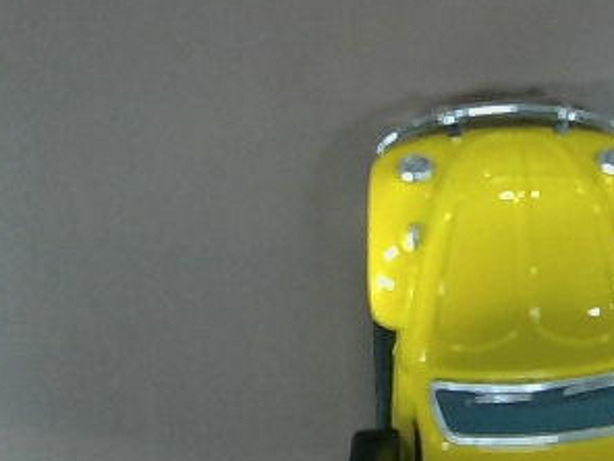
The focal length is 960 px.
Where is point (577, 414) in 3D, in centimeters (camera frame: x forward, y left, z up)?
(14.0, -4.0, -2.7)

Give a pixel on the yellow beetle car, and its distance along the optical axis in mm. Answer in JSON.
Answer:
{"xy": [513, 327], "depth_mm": 144}

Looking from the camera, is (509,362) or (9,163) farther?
(9,163)

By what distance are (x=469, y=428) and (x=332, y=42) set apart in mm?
68

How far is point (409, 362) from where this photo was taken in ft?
0.486

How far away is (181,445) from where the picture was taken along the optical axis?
18.4cm

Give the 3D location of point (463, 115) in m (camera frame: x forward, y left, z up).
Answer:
(0.166, -0.027, 0.020)

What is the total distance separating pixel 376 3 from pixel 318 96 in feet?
0.063

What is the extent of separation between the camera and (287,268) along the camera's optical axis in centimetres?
17.6

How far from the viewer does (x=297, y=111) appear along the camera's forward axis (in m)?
0.168

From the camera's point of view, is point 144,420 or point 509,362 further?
point 144,420

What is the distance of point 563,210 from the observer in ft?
0.472

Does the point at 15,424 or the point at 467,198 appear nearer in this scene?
the point at 467,198

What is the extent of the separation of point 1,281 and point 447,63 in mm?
87

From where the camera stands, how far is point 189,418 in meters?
0.183

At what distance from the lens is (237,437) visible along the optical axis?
0.601 ft

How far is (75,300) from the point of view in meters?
0.180

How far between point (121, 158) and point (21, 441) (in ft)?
0.181
